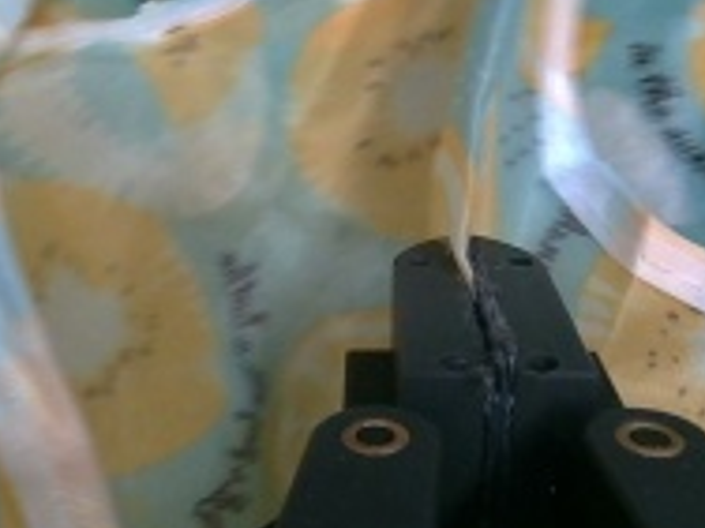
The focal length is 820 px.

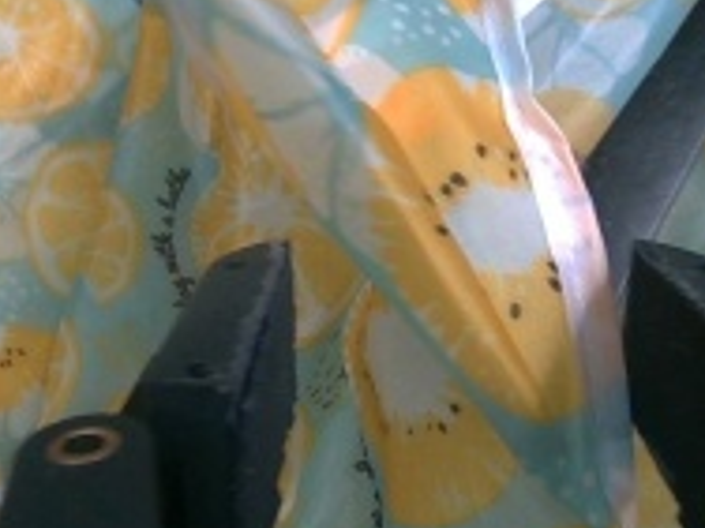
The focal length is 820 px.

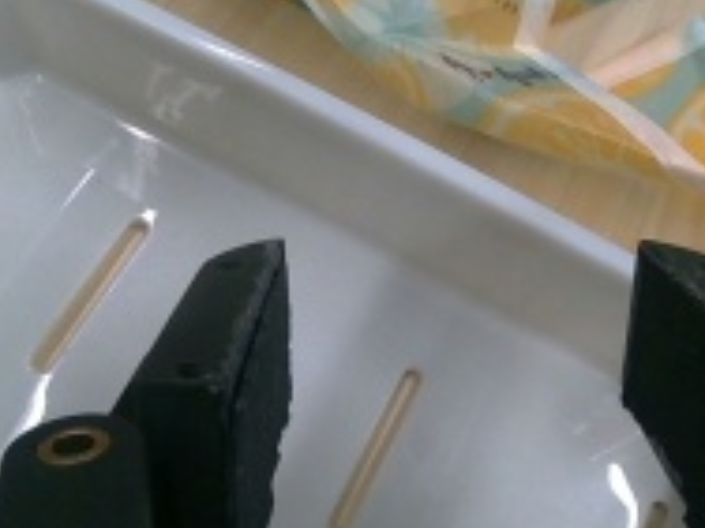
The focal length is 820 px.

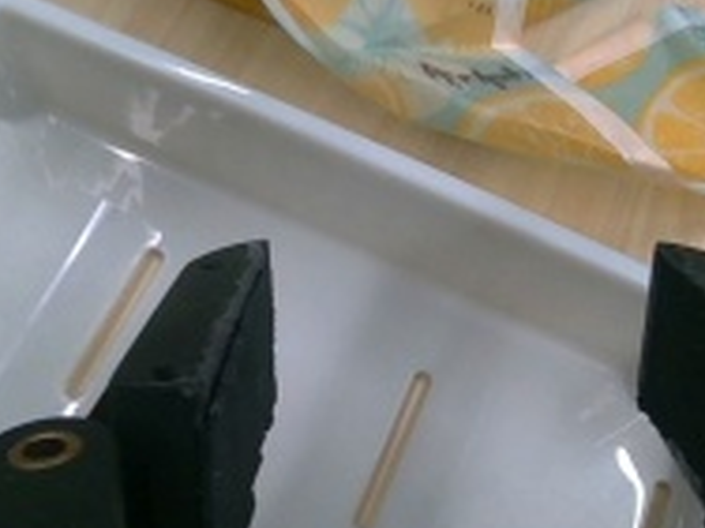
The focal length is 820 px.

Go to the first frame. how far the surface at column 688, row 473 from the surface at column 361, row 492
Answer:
2.7 centimeters
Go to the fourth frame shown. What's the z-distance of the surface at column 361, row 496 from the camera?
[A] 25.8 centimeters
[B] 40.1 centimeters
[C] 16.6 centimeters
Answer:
[C] 16.6 centimeters
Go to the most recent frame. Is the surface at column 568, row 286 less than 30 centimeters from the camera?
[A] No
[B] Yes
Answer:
[B] Yes
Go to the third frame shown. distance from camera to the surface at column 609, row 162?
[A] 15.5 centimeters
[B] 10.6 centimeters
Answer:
[A] 15.5 centimeters
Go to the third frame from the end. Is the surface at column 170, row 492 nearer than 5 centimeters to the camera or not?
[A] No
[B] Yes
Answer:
[A] No
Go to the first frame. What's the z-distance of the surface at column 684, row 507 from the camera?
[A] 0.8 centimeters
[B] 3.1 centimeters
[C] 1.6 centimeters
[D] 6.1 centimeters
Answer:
[D] 6.1 centimeters
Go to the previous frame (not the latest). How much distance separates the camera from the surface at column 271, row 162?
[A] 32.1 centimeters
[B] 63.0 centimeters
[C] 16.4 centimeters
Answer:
[C] 16.4 centimeters
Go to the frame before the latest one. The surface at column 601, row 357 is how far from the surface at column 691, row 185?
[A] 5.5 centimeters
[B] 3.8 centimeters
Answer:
[B] 3.8 centimeters
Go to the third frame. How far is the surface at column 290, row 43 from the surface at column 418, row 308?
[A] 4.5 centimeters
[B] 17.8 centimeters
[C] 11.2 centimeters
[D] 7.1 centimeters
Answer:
[D] 7.1 centimeters
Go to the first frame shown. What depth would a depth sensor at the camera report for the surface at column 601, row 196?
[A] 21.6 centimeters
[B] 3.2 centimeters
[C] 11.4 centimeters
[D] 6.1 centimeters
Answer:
[C] 11.4 centimeters
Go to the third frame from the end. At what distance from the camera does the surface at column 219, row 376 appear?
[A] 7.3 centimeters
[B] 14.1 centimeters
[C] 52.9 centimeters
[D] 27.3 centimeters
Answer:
[A] 7.3 centimeters
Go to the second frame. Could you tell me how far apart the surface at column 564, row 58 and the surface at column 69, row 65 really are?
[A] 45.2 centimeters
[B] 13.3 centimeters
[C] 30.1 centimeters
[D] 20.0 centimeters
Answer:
[B] 13.3 centimeters
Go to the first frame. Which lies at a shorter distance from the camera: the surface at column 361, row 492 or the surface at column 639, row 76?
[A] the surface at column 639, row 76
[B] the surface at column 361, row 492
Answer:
[B] the surface at column 361, row 492
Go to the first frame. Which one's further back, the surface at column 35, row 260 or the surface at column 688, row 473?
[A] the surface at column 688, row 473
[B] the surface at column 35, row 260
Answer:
[B] the surface at column 35, row 260
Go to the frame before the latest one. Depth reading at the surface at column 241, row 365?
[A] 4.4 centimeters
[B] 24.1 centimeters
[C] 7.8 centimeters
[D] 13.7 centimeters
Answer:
[C] 7.8 centimeters
